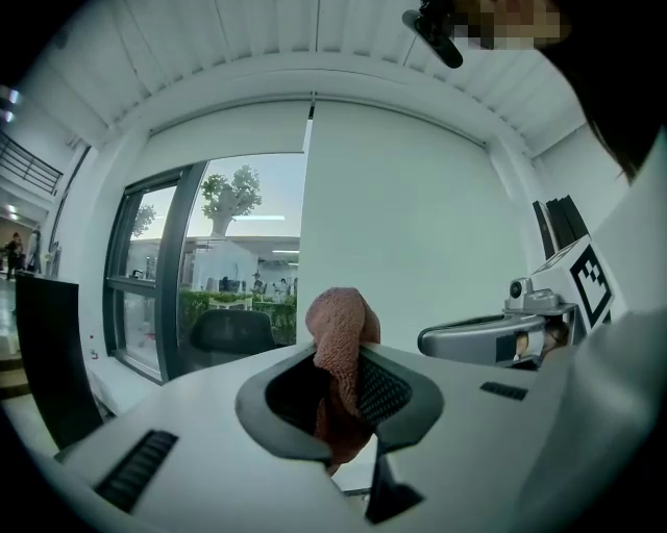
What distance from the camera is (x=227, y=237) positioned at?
810 mm

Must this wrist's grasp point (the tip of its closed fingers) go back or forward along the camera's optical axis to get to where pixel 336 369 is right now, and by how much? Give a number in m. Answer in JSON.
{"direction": "back", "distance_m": 0.028}

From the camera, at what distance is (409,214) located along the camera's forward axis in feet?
2.54

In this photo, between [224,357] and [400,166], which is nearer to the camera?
[224,357]

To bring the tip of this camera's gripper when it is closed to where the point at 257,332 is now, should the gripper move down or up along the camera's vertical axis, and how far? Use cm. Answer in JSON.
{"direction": "down", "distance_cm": 19.6}

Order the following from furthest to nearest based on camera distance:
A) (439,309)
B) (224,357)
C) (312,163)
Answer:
(312,163), (439,309), (224,357)

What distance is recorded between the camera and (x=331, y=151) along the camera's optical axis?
2.662ft

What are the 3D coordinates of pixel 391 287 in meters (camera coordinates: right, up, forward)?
(0.268, -0.101, 0.704)

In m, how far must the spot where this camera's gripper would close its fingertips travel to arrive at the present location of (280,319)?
0.73

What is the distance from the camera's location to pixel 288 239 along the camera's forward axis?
801 millimetres

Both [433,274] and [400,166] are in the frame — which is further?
[400,166]

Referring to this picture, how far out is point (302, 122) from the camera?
0.85m

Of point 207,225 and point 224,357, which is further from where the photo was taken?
point 207,225

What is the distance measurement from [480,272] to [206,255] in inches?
65.25

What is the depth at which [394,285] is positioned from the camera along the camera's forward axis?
0.71 meters

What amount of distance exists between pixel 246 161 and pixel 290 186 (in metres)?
0.39

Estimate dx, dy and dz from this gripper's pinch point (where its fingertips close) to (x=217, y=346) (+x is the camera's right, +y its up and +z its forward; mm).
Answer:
(-454, -255, 376)

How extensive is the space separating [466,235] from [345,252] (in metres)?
0.77

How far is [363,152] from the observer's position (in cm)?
82.7

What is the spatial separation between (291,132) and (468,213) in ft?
4.16

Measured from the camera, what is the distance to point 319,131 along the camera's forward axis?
83.6cm

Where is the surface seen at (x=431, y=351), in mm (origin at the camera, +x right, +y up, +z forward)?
(87, -76, 116)

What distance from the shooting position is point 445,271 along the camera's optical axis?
736 mm

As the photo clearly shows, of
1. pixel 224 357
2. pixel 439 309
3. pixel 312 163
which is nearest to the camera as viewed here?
pixel 224 357

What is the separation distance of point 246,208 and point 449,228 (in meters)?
1.18

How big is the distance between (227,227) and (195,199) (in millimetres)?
404

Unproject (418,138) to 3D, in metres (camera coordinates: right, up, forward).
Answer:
(0.633, 0.953, 0.902)
